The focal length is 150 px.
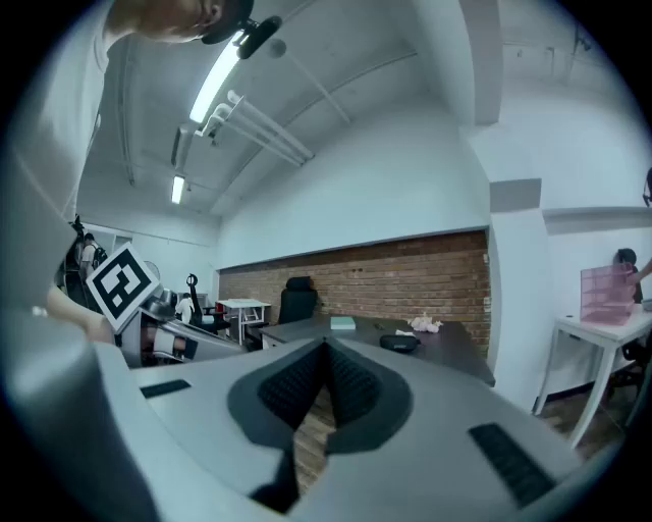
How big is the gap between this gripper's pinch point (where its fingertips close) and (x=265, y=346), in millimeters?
1041

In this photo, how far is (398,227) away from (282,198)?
69.35 inches

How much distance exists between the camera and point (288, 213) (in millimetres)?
2006

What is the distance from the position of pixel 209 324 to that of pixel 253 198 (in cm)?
249.4

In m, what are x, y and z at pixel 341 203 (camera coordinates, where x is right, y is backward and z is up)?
(0.136, -1.494, 0.596)

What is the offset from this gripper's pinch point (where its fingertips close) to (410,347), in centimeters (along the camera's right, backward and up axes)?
(35.0, -44.5, -30.5)

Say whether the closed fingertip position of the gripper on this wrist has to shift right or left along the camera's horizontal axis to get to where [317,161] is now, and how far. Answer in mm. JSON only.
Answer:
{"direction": "left", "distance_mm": 141}

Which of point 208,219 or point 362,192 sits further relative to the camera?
point 208,219

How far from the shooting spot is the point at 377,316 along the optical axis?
1.258 meters

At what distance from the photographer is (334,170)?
1626 millimetres

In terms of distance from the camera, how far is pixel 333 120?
5.492 feet

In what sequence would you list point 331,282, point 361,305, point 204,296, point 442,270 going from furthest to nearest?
1. point 204,296
2. point 331,282
3. point 361,305
4. point 442,270

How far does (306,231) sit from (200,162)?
2711mm

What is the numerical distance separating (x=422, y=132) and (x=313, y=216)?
4.710 feet

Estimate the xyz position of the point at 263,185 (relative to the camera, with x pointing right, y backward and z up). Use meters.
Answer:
(-1.281, -2.701, 1.517)

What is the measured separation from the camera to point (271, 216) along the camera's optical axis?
2.272m

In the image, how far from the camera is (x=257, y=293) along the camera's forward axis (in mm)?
2470

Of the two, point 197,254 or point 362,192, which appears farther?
point 197,254

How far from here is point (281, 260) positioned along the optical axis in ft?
7.091

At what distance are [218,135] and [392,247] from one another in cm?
295.4

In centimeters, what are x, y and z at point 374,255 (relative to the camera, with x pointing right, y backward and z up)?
(41.9, -136.0, 6.0)

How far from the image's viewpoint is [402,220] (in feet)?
3.663

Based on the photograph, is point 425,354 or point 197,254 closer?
point 425,354

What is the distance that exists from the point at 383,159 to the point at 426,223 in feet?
2.554

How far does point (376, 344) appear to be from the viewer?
2.295 ft

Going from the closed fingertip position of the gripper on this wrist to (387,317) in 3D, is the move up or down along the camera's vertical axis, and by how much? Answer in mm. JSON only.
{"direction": "down", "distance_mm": 416}

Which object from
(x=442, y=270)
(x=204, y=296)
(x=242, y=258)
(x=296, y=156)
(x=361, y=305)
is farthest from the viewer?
(x=204, y=296)
